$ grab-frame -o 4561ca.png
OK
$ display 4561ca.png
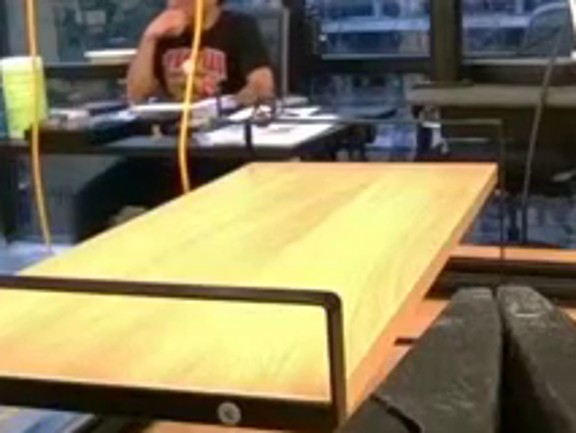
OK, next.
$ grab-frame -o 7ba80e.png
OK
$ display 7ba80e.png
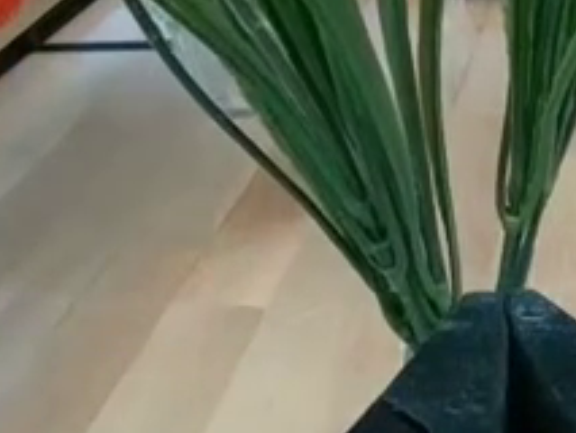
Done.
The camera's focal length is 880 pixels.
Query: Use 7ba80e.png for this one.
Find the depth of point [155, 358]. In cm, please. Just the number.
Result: 39.0
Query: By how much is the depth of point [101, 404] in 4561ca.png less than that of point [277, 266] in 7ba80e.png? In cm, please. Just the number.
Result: 11.1
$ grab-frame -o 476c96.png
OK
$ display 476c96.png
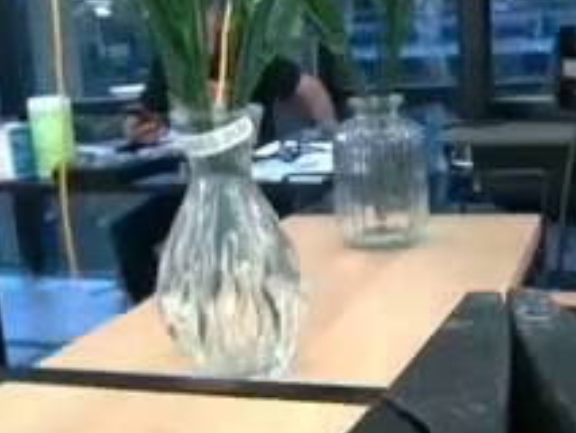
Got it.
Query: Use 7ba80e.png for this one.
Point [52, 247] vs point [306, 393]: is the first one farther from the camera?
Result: yes
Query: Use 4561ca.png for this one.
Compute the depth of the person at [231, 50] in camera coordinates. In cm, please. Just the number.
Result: 303.6
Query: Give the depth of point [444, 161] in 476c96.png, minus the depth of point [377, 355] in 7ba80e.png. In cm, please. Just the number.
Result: 73.0
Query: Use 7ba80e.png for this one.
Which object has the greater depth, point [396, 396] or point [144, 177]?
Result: point [144, 177]
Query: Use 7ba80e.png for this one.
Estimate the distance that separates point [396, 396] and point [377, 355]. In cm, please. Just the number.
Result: 29.3
